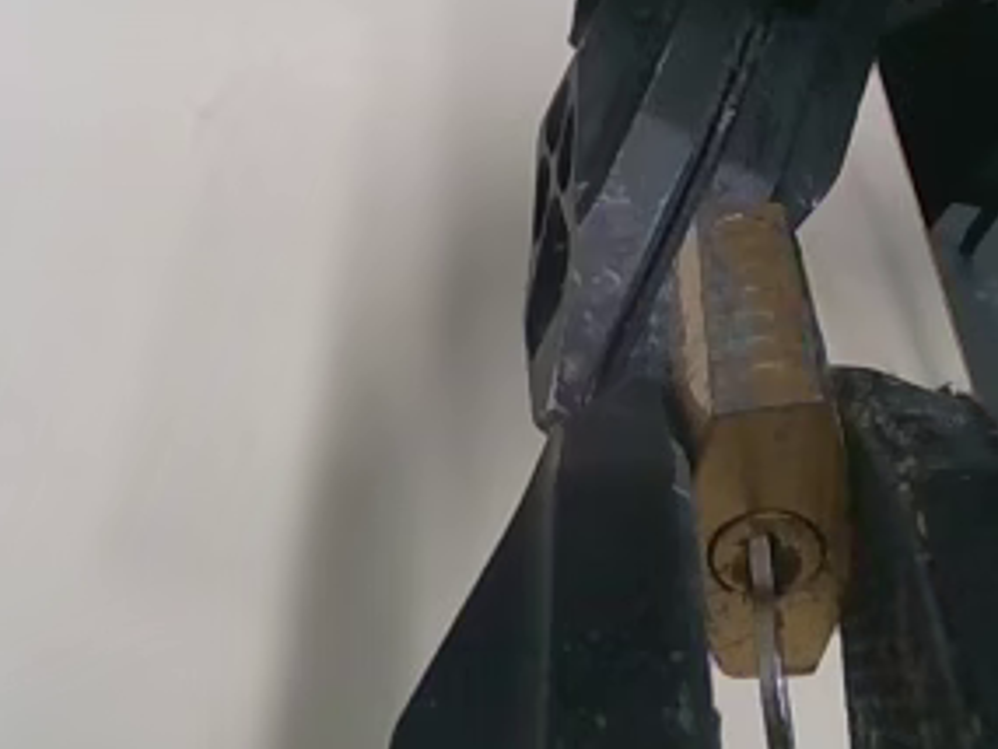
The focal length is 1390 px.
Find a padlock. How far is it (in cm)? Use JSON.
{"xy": [758, 432], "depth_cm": 8.3}
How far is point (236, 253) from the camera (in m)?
0.314
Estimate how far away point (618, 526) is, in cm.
7.8
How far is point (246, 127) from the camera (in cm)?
35.4
